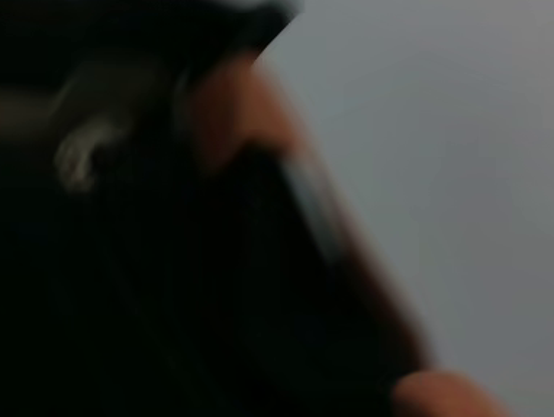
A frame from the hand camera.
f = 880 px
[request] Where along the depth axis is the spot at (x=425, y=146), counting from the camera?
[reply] It's 50.9 cm away.
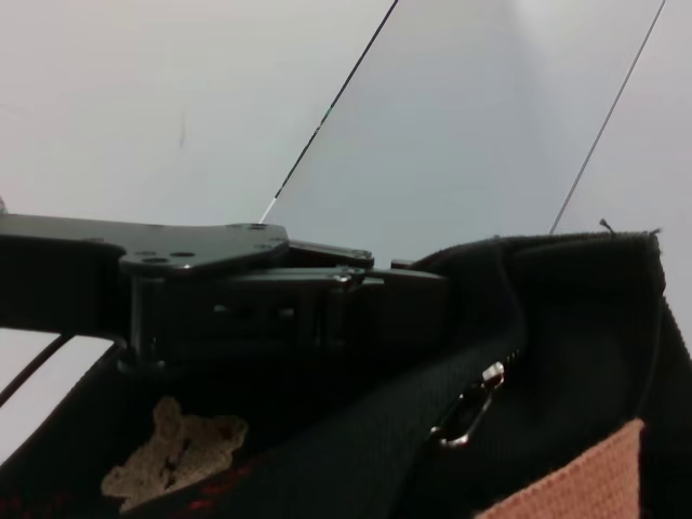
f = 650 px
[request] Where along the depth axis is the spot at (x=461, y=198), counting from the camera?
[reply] It's 70.4 cm away.
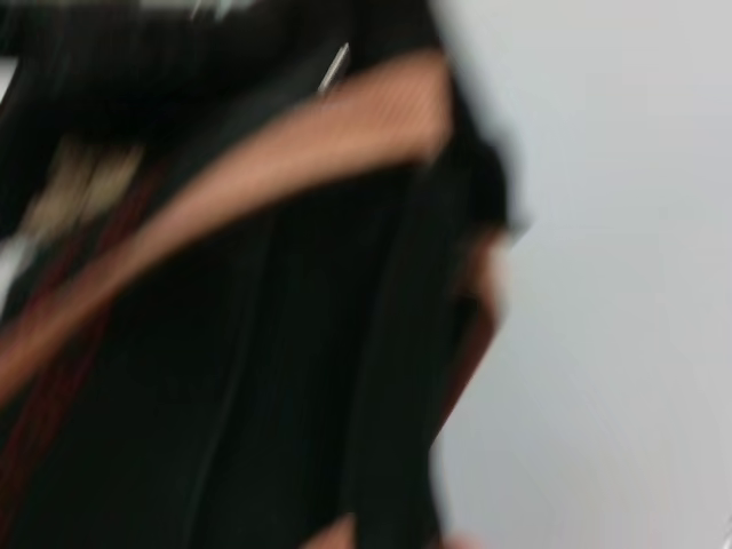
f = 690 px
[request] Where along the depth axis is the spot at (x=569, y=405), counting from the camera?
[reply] It's 49.0 cm away.
